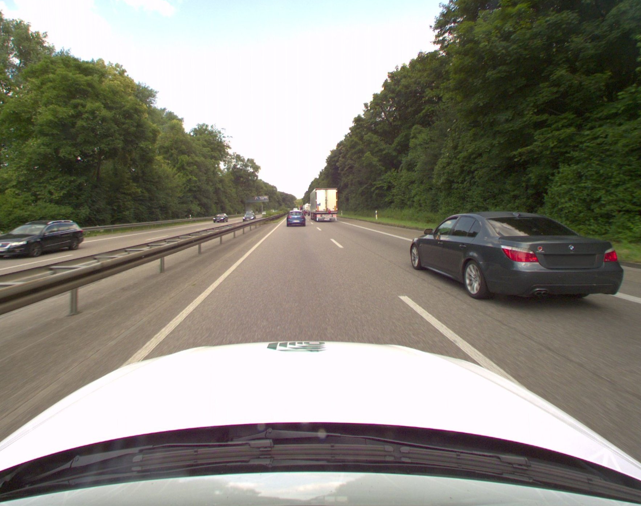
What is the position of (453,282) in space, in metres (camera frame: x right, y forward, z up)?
(2.64, 7.50, -0.55)

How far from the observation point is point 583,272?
180 inches

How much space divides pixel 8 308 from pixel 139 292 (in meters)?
3.11

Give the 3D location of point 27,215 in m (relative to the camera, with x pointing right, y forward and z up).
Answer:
(-19.78, 22.04, 2.45)

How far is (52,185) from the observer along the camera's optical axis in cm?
2683

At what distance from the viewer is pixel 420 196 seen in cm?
3388

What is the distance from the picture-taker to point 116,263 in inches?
256

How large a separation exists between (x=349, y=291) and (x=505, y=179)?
18.1 meters

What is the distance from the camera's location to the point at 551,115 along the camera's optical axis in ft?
62.0

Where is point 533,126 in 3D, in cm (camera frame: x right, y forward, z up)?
(1054, 1795, 633)

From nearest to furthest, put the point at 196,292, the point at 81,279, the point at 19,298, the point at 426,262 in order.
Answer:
the point at 19,298 → the point at 81,279 → the point at 196,292 → the point at 426,262

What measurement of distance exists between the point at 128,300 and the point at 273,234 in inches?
605

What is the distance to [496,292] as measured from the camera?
570 cm

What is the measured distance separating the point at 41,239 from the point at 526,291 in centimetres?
1821

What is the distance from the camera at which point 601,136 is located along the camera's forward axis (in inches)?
573

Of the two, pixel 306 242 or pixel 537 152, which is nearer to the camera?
pixel 306 242

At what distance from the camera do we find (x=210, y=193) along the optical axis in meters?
70.1

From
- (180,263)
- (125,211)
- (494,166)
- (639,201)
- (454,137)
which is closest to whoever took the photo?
(180,263)

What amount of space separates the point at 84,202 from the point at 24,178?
445 cm

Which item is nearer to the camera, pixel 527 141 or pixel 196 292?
pixel 196 292

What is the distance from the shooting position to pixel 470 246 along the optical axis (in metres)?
6.36

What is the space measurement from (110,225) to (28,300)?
35.2 meters

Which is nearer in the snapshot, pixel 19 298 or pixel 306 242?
pixel 19 298
